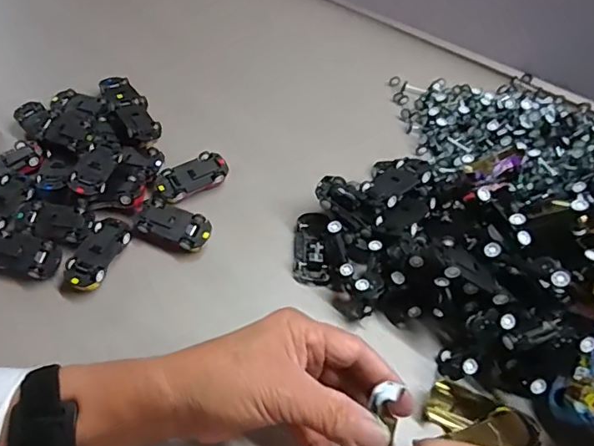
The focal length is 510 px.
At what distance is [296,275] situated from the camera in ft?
1.351

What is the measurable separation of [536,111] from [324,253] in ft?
0.828

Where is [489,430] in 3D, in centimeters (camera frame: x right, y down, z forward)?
(11.4, 12.8, 34.8)

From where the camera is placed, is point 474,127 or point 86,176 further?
point 474,127

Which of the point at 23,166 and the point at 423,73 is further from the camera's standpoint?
the point at 423,73

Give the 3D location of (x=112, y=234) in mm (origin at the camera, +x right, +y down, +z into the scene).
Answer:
(-148, 9, 388)

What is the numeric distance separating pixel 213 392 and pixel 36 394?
0.101 m

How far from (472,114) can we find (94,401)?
16.58 inches

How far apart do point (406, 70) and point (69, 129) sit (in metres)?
0.417

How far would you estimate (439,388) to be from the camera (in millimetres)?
362

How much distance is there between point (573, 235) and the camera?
403 millimetres

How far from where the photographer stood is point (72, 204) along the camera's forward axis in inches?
15.75

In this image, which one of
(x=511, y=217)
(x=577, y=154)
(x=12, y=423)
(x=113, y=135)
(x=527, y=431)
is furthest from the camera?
(x=577, y=154)

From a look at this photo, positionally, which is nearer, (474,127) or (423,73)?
(474,127)

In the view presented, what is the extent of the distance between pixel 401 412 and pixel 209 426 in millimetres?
108

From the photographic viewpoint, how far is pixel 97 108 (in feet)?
1.540

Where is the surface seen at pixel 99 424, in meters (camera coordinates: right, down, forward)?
(-0.106, 0.107, 0.260)

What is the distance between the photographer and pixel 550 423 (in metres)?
0.363

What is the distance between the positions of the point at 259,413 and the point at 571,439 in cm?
22.0

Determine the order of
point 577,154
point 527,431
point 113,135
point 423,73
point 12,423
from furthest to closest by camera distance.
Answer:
point 423,73 → point 577,154 → point 113,135 → point 527,431 → point 12,423

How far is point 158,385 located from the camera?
26.0cm

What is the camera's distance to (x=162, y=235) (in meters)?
0.405

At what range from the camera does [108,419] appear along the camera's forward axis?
26.0 cm
